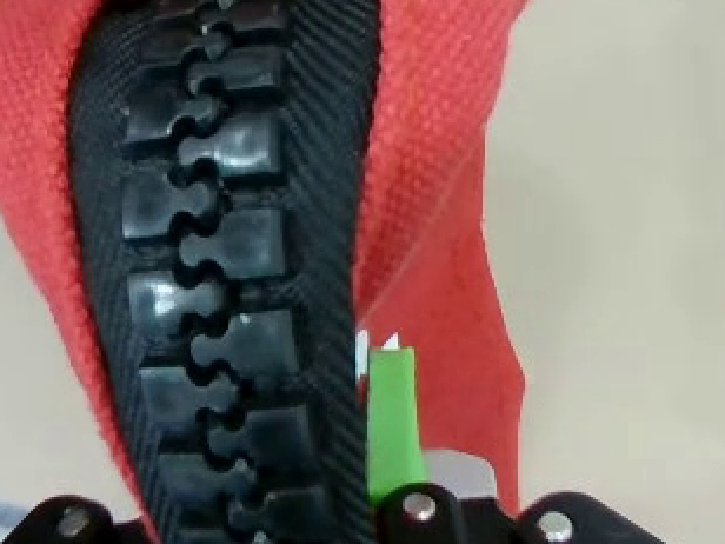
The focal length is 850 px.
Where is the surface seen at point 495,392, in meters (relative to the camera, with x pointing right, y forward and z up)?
(0.028, 0.177, -0.025)

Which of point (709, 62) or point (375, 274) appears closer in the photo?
point (375, 274)

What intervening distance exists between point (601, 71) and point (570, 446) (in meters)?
0.19

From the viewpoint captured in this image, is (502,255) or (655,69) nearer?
(655,69)

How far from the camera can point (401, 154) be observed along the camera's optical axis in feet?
0.23

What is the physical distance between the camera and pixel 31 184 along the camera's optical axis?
7.3 centimetres

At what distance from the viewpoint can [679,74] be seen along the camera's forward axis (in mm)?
352

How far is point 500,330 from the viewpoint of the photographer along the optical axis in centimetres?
17.8

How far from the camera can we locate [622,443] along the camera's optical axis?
0.43 meters

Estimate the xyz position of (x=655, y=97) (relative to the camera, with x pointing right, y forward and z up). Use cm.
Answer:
(13.0, 35.6, 7.3)

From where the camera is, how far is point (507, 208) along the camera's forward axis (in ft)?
1.23

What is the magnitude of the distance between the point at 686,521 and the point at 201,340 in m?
0.45

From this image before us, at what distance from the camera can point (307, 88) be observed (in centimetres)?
6.8

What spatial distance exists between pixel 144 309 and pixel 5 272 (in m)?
0.35

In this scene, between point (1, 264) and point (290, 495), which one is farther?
point (1, 264)

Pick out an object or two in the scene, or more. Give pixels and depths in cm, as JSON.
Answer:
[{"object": "pouch", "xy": [274, 184], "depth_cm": 6.6}]

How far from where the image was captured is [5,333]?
400 mm

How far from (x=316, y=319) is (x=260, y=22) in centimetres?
2.5
